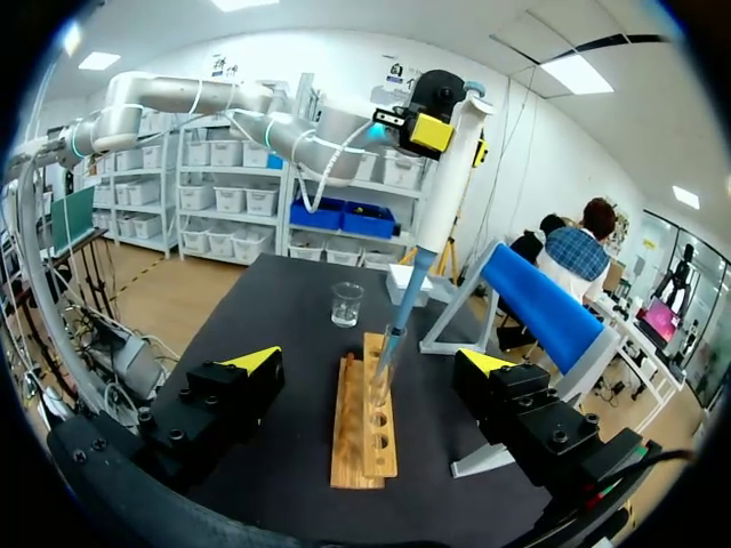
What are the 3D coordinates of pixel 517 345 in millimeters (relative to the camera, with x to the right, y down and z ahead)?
(1153, 608, 1561)

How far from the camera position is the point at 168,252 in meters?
1.916

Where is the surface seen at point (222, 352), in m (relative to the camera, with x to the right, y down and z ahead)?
(-0.278, 0.158, 0.370)

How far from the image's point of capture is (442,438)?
296 mm

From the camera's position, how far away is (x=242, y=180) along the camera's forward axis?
212.8 centimetres

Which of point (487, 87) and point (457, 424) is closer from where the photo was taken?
point (457, 424)

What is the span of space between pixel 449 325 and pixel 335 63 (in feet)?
8.327

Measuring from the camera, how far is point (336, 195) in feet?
7.800

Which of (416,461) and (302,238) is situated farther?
(302,238)

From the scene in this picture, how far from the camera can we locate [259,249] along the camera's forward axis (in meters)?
1.985

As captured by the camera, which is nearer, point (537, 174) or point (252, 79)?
point (252, 79)

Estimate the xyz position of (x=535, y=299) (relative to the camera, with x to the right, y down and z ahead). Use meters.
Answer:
(0.219, 0.043, 0.265)

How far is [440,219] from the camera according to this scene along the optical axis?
172mm

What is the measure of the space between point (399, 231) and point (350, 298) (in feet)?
5.393

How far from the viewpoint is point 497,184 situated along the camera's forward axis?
2340 millimetres

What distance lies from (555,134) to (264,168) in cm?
339.0

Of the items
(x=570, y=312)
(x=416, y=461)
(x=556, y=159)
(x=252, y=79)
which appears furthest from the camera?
(x=556, y=159)

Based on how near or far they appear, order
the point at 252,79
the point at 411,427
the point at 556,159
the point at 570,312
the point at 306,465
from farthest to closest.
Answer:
the point at 556,159
the point at 252,79
the point at 411,427
the point at 306,465
the point at 570,312

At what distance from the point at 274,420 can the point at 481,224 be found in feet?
8.950

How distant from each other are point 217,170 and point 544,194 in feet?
11.861

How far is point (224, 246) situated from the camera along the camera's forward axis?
192.7cm

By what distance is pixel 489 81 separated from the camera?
6.000 feet

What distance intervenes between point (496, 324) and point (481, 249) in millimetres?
975
